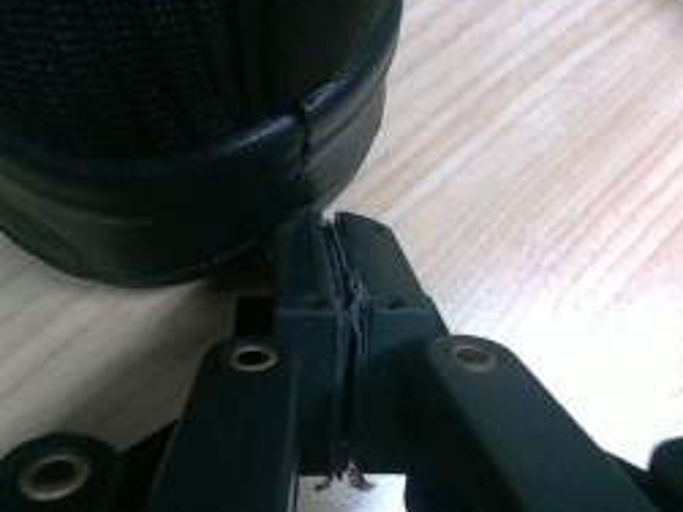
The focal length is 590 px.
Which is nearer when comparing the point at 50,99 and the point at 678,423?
the point at 50,99

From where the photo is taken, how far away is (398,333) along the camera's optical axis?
0.077 meters

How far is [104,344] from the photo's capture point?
103 millimetres

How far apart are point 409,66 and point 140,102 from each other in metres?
0.083

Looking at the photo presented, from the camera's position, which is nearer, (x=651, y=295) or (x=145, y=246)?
(x=145, y=246)

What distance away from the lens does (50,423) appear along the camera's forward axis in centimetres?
9.7

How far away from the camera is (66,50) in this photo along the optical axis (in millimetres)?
60

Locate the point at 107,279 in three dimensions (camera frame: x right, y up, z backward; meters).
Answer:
(-0.041, -0.004, -0.100)

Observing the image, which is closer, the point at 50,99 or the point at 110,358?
the point at 50,99

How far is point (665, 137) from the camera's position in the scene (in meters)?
0.146

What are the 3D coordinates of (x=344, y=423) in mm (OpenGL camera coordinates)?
(0, -23, -82)

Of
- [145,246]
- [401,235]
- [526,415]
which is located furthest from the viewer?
[401,235]

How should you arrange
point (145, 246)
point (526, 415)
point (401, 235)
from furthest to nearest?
1. point (401, 235)
2. point (145, 246)
3. point (526, 415)

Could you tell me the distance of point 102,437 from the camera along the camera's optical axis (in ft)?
0.323

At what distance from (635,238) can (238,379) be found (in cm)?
10.2

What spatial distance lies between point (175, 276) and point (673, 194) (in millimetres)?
111

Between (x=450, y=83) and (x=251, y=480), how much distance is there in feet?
0.355

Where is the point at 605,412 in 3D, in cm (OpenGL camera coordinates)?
(5.0, -3.0, -12.0)

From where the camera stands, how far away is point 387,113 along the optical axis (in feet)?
0.431

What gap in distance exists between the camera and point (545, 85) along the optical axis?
14.3 cm

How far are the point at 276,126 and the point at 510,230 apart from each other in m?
0.065

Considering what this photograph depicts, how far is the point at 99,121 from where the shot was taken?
68mm

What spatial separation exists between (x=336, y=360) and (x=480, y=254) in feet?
0.188
